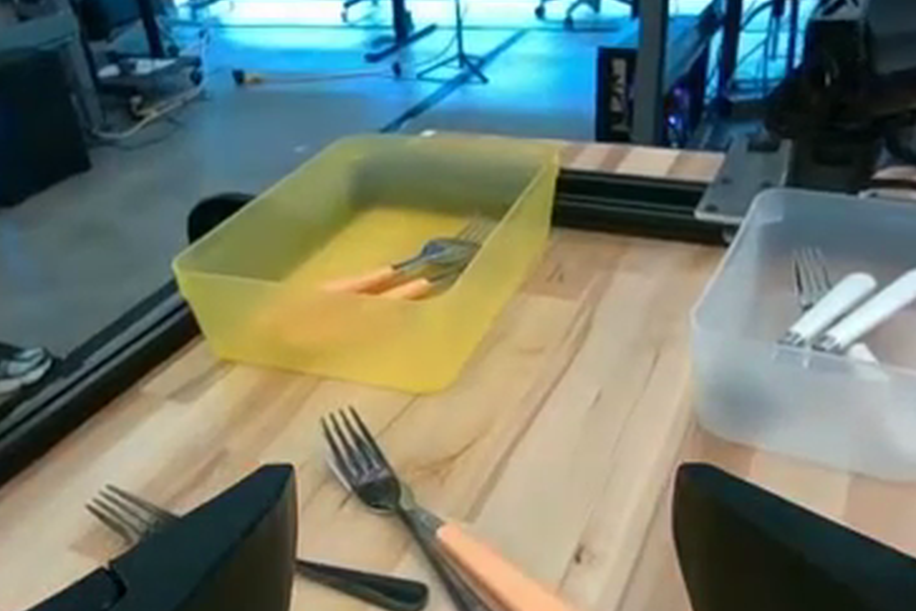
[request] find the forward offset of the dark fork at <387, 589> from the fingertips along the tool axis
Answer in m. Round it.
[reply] 0.20 m
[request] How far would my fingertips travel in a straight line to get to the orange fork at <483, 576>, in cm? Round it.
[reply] 25 cm
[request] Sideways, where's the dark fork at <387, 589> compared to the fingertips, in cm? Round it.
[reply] 2 cm to the left
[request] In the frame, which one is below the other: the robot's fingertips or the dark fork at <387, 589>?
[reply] the dark fork at <387, 589>
